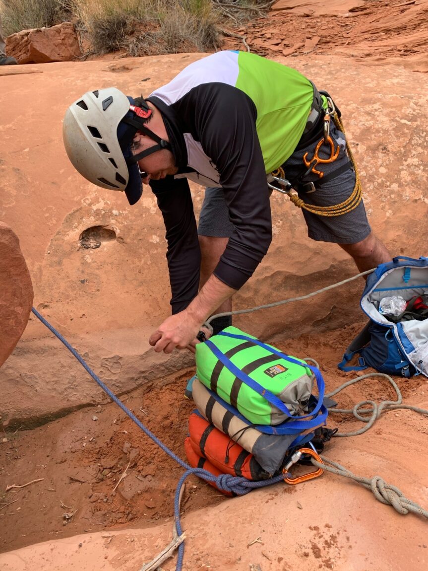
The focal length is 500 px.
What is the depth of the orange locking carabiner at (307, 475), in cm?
174.9
